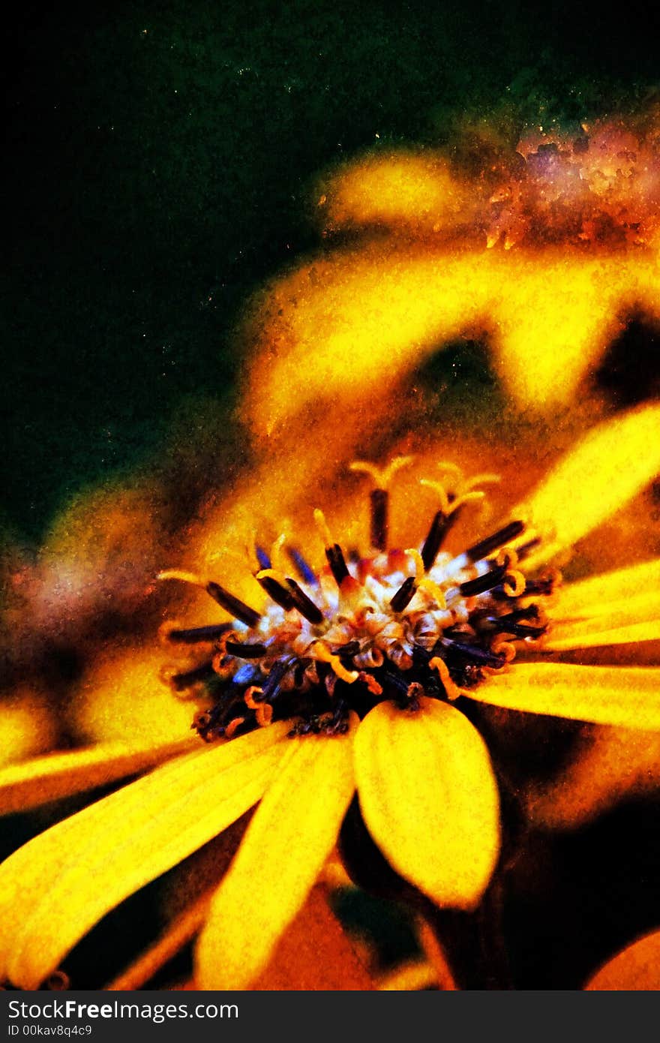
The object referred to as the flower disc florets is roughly 0.02 m long.
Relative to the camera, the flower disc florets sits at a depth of 0.09 m.
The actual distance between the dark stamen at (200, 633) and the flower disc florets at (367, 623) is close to 0.01 m.
